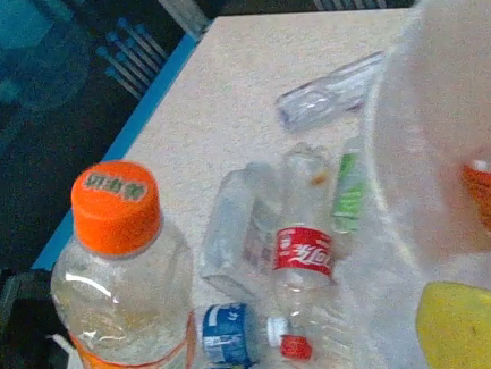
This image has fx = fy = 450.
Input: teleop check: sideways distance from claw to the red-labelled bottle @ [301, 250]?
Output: 105 mm right, approximately.
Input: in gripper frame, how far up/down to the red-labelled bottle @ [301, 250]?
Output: Move the gripper 237 mm down.
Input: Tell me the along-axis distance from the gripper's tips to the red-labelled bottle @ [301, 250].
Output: Roughly 297 mm.
